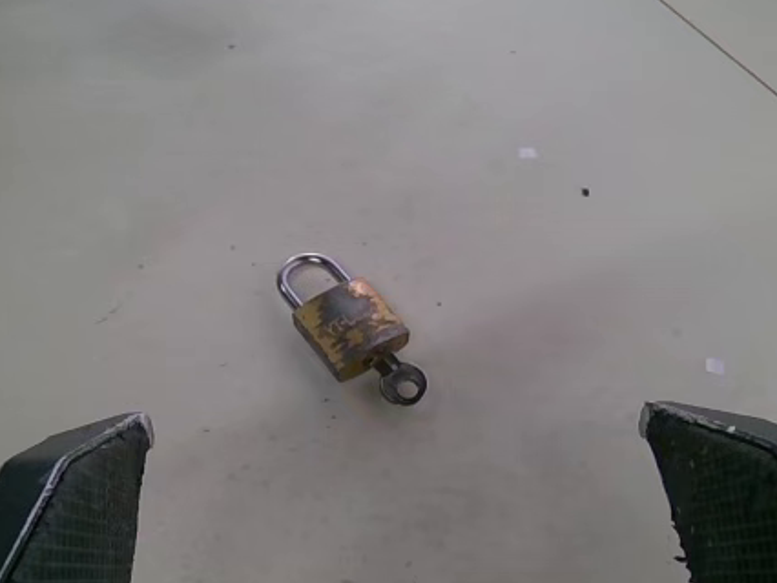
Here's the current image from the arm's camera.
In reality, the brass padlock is 2.3 cm wide.
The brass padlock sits 19.2 cm from the camera.
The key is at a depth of 19.3 cm.
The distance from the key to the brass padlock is 2.0 cm.
